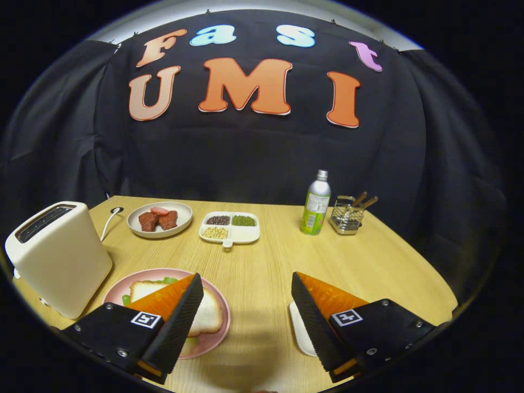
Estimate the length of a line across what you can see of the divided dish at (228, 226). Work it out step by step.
Real size: about 17.0 cm
Opposite edges: (199, 229), (260, 229)
Apparent size = 260 - 199 = 61 px
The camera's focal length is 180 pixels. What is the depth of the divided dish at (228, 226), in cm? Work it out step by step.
Distance from the camera = focal length * real size / apparent size = 180 * 17.0 / 61 = 50.2 cm
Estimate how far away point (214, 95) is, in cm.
59.5
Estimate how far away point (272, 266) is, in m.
0.367
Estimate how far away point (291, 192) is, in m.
0.766
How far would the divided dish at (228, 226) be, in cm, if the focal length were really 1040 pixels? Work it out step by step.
Distance from the camera = focal length * real size / apparent size = 1040 * 17.0 / 61 = 289.8 cm
